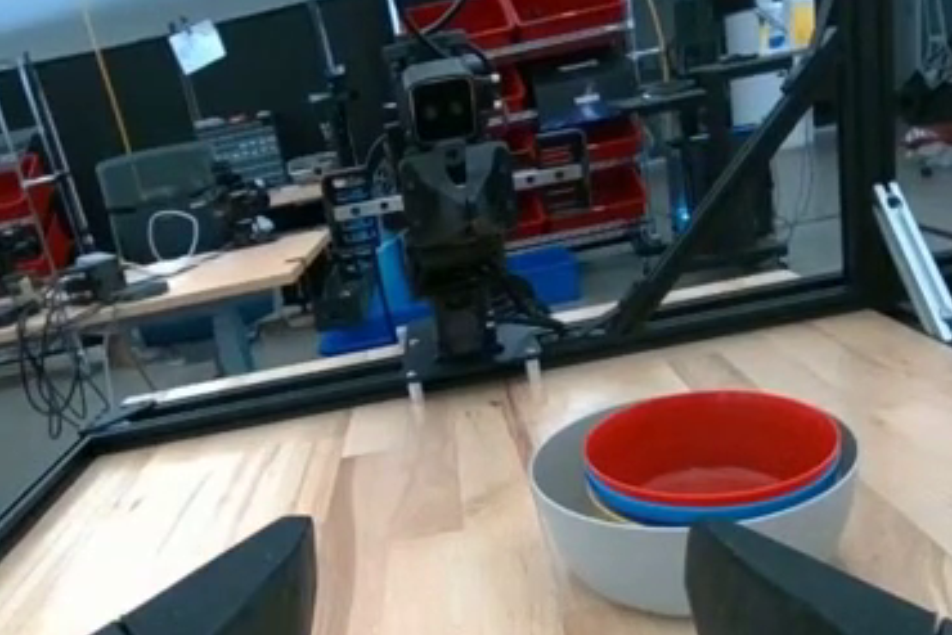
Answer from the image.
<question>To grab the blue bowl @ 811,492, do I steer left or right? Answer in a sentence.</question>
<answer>To grasp the blue bowl @ 811,492, the jaws have to slide right.</answer>
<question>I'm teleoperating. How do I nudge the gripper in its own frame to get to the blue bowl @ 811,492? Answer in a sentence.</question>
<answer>In the end effector's own frame, reaching the blue bowl @ 811,492 takes a move of 15.2 centimetres right, 9.7 centimetres down and 22.9 centimetres forward.</answer>
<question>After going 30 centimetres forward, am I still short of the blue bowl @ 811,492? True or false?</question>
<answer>false</answer>
